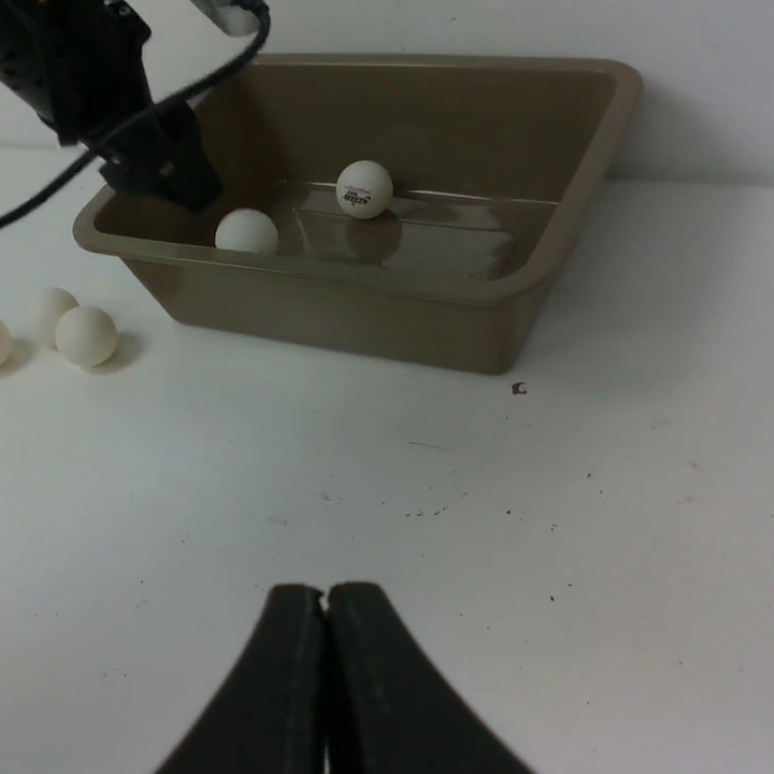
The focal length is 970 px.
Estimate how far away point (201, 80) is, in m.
0.714
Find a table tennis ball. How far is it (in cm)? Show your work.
Position in the image: (363, 181)
Edges: (364, 160), (364, 218)
Span in pixels = 218 − 160 = 58 px
Actual span ≈ 4.0 cm
Distance = focal length × actual span ÷ span in pixels = 970 × 4.0 ÷ 58 = 66.9 cm
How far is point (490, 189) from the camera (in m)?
0.685
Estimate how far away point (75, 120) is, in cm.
47.9
